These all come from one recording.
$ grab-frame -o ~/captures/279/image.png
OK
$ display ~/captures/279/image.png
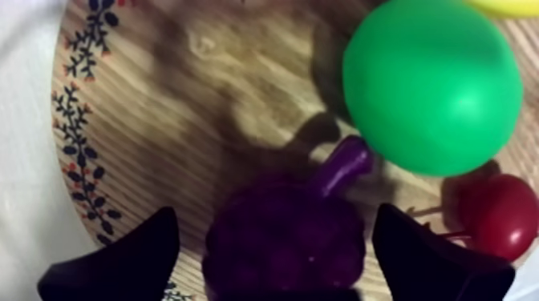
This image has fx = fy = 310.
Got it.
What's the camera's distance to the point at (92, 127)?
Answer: Depth: 13.1cm.
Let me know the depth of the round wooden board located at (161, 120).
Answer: Around 13.5cm.
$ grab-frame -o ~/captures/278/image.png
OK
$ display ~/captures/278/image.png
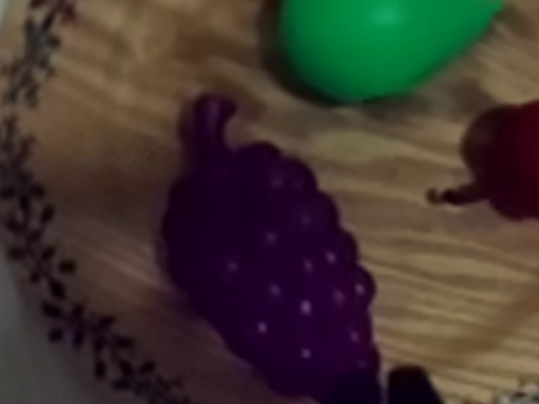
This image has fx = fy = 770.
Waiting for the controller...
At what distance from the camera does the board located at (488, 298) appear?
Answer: Its depth is about 32.7cm.
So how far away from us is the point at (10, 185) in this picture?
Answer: Roughly 31.4cm from the viewpoint.
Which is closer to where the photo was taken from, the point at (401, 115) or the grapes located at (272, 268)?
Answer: The grapes located at (272, 268) is closer.
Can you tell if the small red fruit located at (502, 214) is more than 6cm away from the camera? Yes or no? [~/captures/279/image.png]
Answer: yes
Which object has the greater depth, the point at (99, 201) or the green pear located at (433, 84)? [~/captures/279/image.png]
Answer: That's the point at (99, 201).
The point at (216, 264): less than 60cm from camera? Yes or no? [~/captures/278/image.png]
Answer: yes
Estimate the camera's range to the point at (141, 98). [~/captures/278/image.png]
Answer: Somewhere near 32.4cm.
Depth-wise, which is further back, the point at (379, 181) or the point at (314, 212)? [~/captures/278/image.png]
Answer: The point at (379, 181).
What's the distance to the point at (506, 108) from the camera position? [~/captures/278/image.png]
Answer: I'd say 33.1cm.
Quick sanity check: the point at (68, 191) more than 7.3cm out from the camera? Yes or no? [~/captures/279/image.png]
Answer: yes
